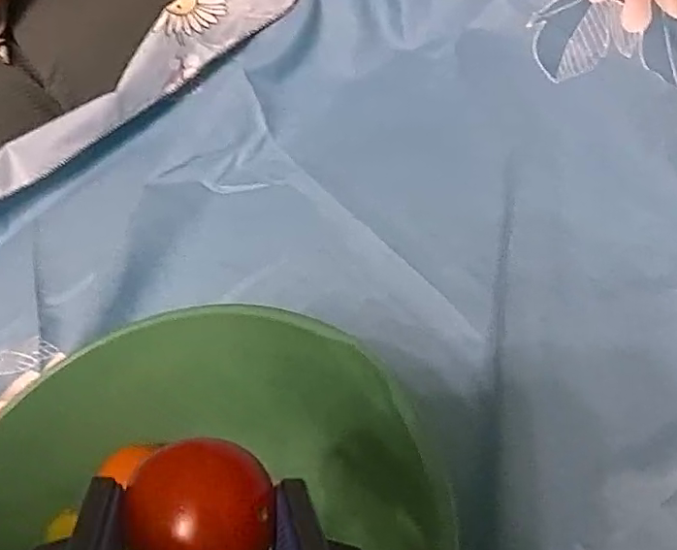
estimated 3D distance, the spot at pixel column 385, row 452 to the spot at pixel column 221, row 347: 74 millimetres.
camera-nearest of the spot at pixel column 238, row 350 and the spot at pixel column 385, row 452: The spot at pixel column 385, row 452.
the spot at pixel column 221, row 347 depth from viewpoint: 219 millimetres.
the spot at pixel column 260, row 435 range from camera: 235 millimetres.
camera range to the spot at pixel column 651, row 175: 320 millimetres.
viewer distance to the spot at pixel column 293, row 90: 475 millimetres.
depth to the spot at pixel column 42, row 158: 504 millimetres.
point-to-point distance the spot at pixel column 651, row 175–the spot at pixel column 260, row 435: 269 millimetres.
